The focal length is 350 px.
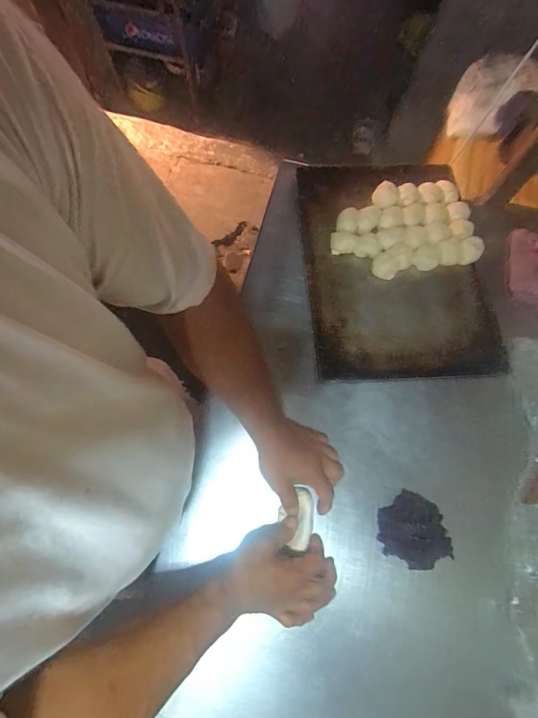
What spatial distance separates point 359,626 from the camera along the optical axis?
0.486 meters

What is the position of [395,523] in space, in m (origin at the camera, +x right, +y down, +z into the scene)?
(0.184, 0.239, 0.513)

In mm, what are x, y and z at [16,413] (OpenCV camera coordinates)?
(-120, 26, 168)

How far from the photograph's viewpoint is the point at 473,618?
48.6 cm

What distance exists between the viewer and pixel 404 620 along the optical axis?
1.620 ft

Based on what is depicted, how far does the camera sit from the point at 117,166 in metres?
0.210

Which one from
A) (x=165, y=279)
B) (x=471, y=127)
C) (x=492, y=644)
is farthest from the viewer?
(x=471, y=127)

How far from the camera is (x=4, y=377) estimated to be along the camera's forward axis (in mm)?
158

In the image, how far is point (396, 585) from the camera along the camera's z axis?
49.9cm

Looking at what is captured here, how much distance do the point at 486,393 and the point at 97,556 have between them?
1.924ft

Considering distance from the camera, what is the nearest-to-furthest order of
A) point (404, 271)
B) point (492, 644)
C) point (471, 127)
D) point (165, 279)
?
1. point (165, 279)
2. point (492, 644)
3. point (404, 271)
4. point (471, 127)

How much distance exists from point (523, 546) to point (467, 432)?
0.171 m

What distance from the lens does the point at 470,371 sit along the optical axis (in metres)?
0.592

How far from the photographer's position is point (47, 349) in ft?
0.562

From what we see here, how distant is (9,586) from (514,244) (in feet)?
2.714

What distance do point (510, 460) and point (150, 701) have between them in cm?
56.2

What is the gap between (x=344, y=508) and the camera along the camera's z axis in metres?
0.524

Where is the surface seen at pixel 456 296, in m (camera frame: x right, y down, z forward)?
(0.341, -0.114, 0.643)

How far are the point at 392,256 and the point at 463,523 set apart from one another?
45.3 centimetres

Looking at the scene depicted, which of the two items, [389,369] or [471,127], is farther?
[471,127]

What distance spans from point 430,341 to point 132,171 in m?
0.545

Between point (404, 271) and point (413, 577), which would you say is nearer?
point (413, 577)

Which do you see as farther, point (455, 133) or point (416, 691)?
point (455, 133)
